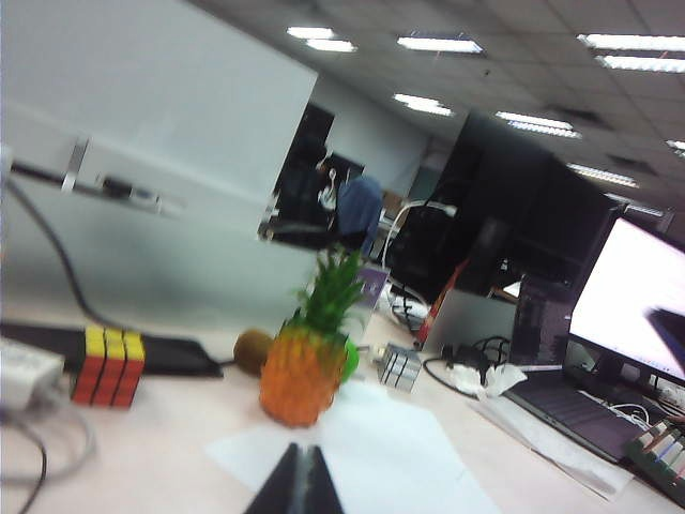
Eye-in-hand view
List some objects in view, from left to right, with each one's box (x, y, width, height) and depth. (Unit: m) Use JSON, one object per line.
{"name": "white power strip", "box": [0, 338, 64, 72], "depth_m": 0.430}
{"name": "Rubik's cube", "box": [72, 326, 72, 81], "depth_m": 0.487}
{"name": "white paper sheet", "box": [206, 382, 293, 132], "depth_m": 0.622}
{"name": "brown kiwi fruit", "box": [233, 329, 41, 47], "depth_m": 0.687}
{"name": "pineapple", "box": [260, 251, 102, 175], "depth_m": 0.580}
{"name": "computer monitor", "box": [329, 152, 36, 33], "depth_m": 5.154}
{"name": "blue jacket", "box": [337, 176, 45, 79], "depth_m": 3.640}
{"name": "computer monitor", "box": [387, 111, 226, 190], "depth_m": 1.322}
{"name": "crumpled white tissue", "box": [451, 364, 76, 33], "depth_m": 1.000}
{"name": "white paper sheet", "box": [471, 397, 163, 103], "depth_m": 0.806}
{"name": "black laptop", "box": [504, 277, 138, 186], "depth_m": 1.161}
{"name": "computer monitor", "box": [570, 218, 115, 166], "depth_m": 1.384}

